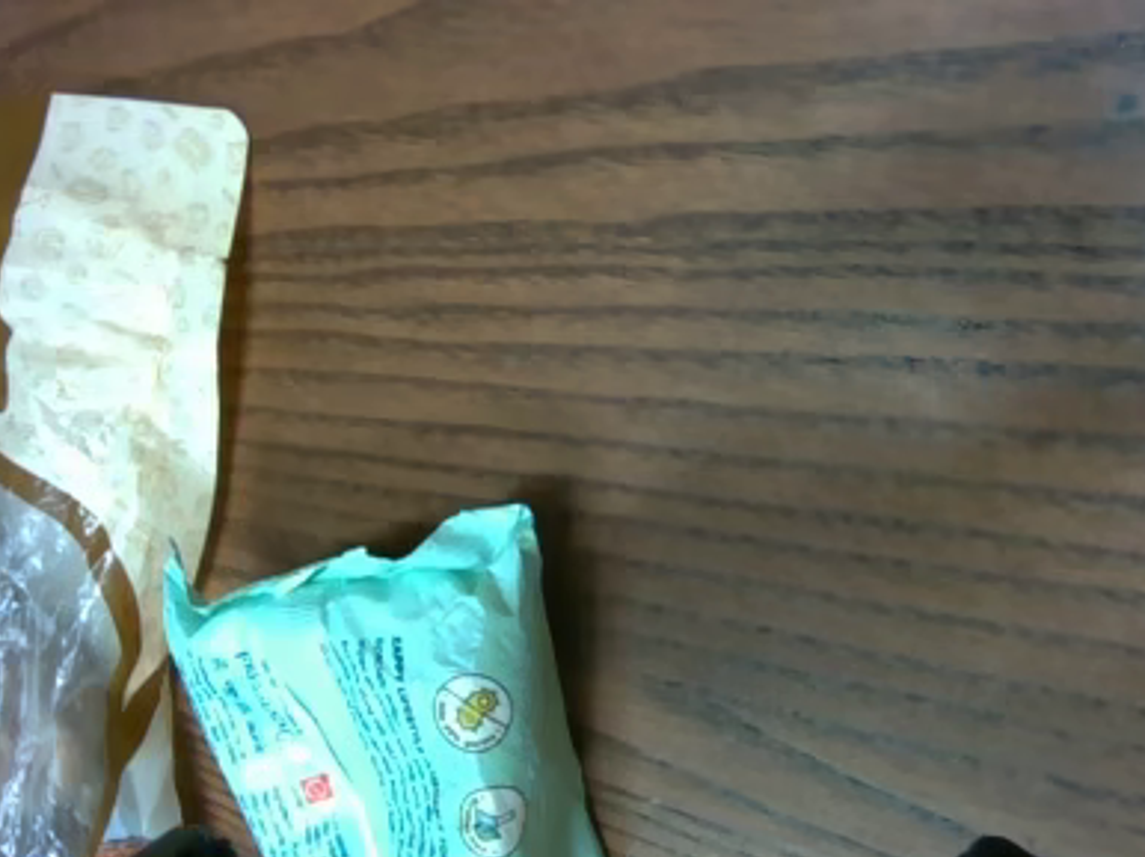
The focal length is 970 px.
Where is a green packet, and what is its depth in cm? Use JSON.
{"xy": [366, 668], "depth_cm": 15.6}
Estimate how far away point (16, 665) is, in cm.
19.6
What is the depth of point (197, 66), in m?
0.180
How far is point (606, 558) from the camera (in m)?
0.169
